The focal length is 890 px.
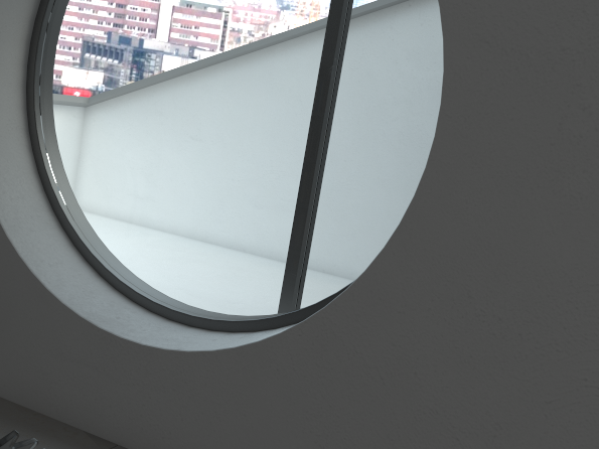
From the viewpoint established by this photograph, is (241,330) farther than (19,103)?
No

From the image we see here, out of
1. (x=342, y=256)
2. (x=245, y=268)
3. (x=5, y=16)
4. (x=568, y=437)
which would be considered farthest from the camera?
(x=342, y=256)

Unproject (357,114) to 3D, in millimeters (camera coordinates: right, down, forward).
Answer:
(2534, -4844, 39435)

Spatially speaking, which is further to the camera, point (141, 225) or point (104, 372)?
point (141, 225)

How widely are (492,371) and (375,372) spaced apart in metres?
0.28

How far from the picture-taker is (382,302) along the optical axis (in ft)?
7.07

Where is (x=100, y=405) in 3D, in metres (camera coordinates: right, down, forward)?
(-0.57, 0.51, 2.51)

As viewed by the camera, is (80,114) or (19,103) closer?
(19,103)

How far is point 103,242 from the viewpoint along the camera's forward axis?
21728mm

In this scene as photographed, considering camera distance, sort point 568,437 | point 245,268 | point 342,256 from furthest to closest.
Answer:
point 342,256
point 245,268
point 568,437

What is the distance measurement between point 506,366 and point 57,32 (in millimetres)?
18687

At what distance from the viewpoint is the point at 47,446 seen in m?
2.39

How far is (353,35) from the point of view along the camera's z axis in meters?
39.0

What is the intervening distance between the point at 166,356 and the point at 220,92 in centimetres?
2060

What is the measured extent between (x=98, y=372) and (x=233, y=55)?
67.2 feet

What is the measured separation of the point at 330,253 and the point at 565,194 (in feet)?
124

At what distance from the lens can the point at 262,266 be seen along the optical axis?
73.4 ft

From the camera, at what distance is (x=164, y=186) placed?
2269cm

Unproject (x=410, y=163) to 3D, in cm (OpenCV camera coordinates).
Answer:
(477, -266, 3931)

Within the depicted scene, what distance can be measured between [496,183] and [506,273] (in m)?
0.20

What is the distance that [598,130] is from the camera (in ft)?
6.36

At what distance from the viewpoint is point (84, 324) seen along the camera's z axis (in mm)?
2519

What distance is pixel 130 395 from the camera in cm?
247
